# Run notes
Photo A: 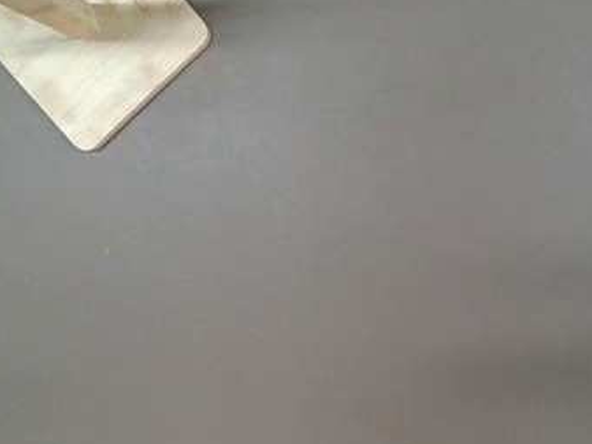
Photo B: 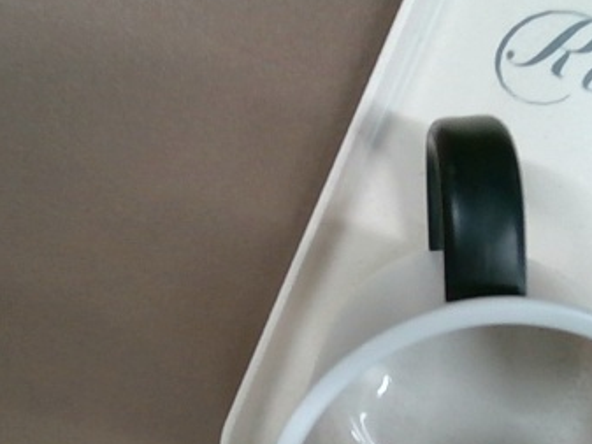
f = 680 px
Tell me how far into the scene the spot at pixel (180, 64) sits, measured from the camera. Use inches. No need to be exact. Its depth is about 8 inches.
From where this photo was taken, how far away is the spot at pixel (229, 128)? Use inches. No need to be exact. It's about 8 inches away.
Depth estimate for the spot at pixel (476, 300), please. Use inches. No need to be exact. The depth is 5 inches.
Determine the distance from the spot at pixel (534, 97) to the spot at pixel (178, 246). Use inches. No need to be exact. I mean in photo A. That's roughly 14 inches.
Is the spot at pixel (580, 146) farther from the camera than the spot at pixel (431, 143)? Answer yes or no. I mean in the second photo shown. yes
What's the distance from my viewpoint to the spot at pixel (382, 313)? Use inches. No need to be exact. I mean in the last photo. Roughly 6 inches.
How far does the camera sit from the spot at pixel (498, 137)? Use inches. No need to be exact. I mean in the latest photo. Maybe 5 inches.
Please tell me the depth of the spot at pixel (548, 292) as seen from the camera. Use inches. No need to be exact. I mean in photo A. Estimated at 24 inches.
